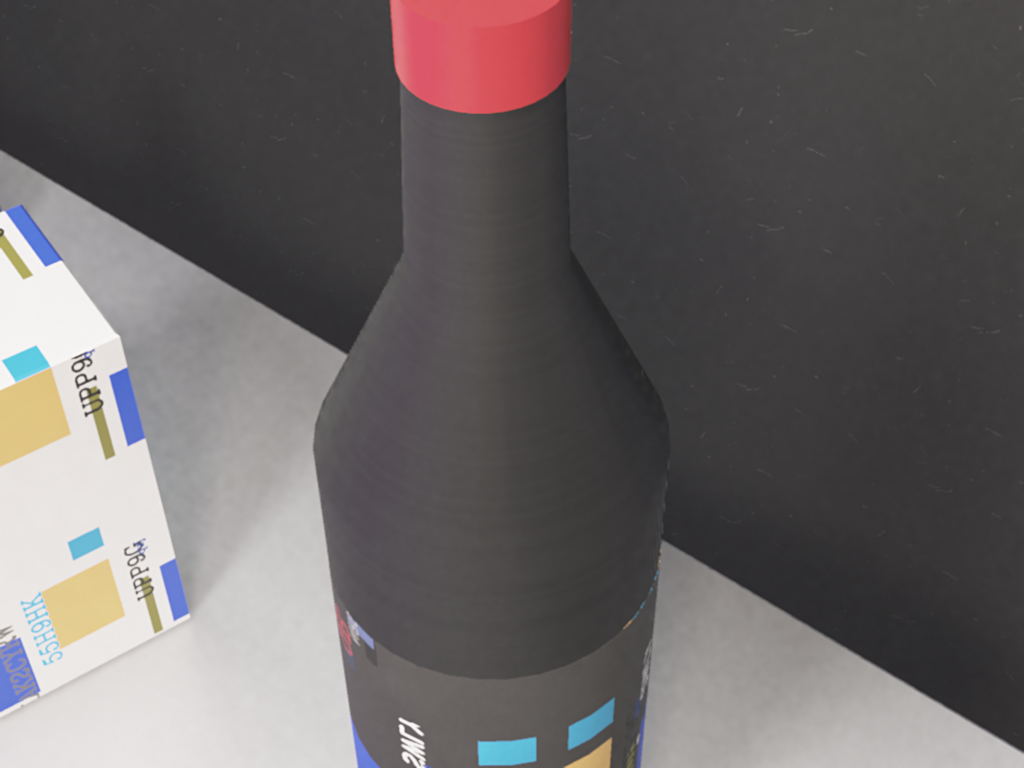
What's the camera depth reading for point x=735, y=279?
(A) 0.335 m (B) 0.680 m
(B) 0.680 m
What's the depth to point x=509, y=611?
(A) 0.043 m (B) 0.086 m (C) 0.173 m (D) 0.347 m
(D) 0.347 m
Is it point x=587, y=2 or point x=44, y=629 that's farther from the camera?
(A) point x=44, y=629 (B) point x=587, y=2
(B) point x=587, y=2
